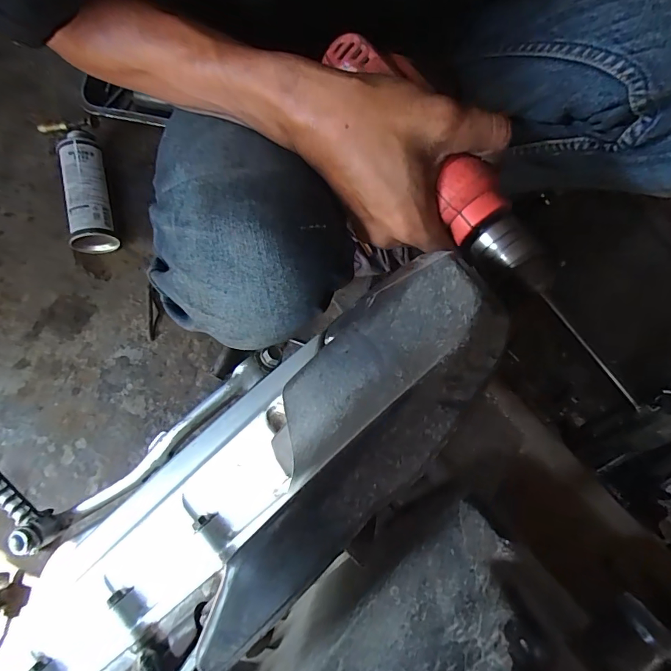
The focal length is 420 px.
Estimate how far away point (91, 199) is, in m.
0.629
